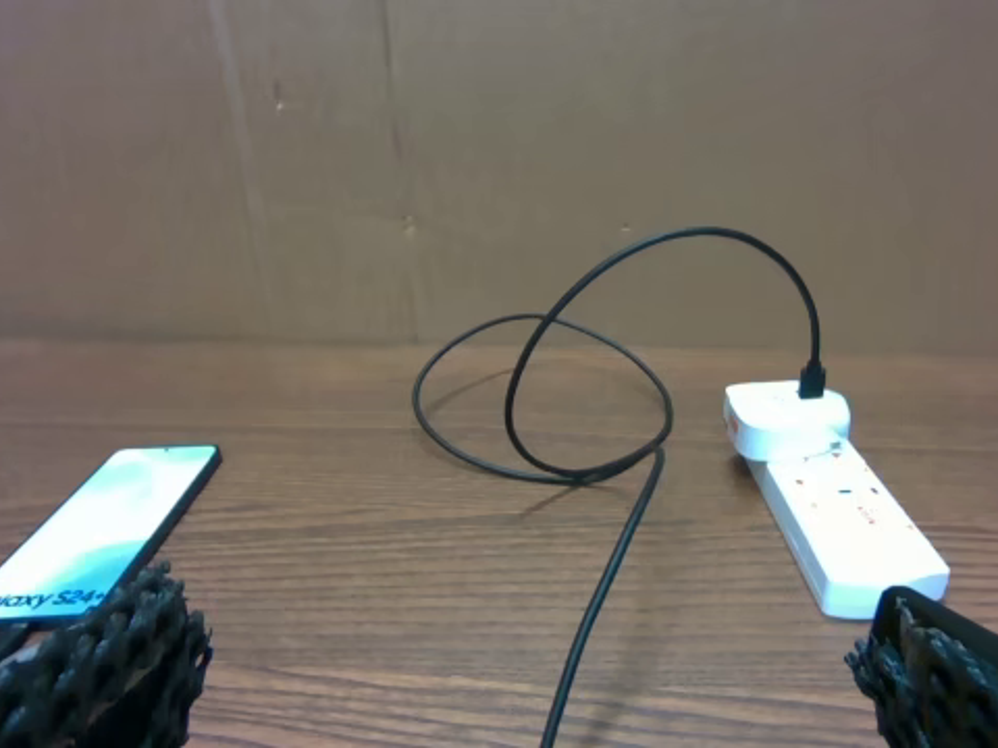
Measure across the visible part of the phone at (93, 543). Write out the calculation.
Physical span ≈ 15.5 cm
Endpoints: (12, 624), (194, 444)
Span in the image = √((194 − 12)² + (624 − 444)²) = 256 px
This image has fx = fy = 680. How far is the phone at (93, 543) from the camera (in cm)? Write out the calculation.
Depth = focal length × physical span ÷ span in the image = 680 × 15.5 ÷ 256 = 41.2 cm
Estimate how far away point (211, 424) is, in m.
0.516
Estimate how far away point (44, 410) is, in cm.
54.4
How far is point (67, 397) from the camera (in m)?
0.562
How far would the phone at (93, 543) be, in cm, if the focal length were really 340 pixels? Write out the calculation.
Depth = focal length × physical span ÷ span in the image = 340 × 15.5 ÷ 256 = 20.6 cm
